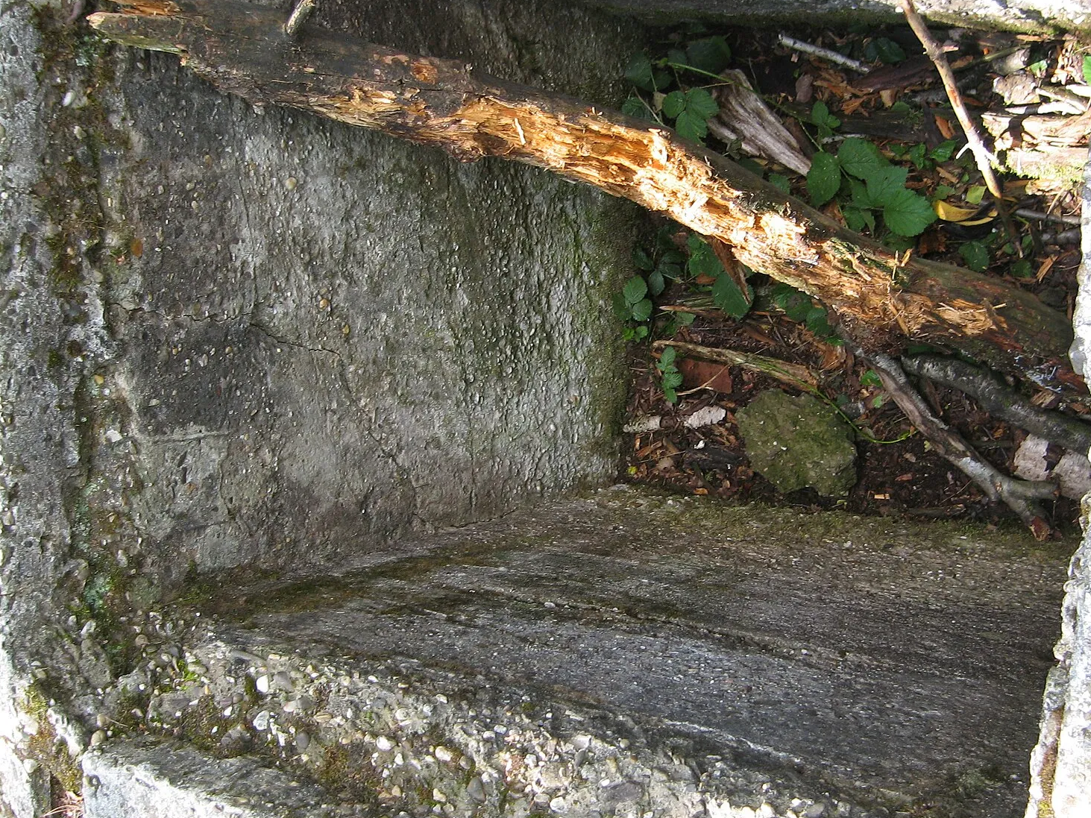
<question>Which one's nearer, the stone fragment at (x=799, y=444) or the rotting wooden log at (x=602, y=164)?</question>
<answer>the rotting wooden log</answer>
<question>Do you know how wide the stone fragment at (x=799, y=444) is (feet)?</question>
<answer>0.5 feet</answer>
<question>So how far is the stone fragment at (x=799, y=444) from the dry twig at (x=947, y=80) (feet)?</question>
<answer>1.4 feet</answer>
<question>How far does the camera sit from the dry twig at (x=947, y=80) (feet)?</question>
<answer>4.2 feet</answer>
